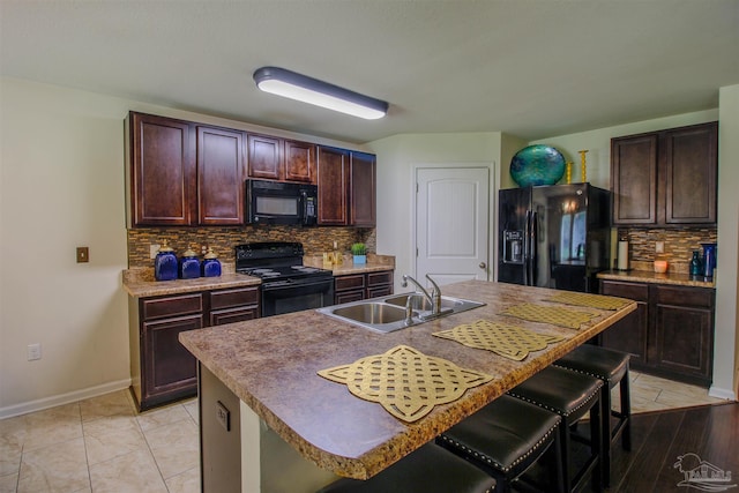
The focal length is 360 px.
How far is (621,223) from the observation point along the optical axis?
342cm

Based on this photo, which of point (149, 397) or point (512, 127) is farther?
point (512, 127)

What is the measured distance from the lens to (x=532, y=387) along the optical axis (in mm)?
1625

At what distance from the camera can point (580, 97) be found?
2900mm

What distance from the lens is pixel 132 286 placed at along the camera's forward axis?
2727 millimetres

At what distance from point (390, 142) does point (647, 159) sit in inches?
96.1

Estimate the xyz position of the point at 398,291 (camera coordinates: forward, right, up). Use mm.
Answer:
(4125, 334, -511)

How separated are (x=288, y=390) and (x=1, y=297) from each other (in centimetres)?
277

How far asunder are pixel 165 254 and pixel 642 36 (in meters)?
3.47

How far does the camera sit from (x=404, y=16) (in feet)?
5.88

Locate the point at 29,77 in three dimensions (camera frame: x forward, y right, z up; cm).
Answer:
(250, -233, 116)

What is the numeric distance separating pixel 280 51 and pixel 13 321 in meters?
2.61

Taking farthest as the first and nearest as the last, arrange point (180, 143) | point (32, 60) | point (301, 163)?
point (301, 163), point (180, 143), point (32, 60)

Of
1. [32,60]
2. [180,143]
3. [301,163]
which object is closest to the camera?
[32,60]

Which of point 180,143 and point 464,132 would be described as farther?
point 464,132

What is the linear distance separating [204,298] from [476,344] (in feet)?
7.10

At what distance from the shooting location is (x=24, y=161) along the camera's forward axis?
8.32ft

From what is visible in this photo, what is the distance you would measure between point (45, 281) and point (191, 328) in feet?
3.61

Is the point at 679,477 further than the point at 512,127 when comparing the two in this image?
No

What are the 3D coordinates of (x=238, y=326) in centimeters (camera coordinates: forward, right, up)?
(161, -58, -35)

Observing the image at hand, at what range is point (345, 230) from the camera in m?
4.42

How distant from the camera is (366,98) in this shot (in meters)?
2.83

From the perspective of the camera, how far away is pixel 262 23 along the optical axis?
1.84 m
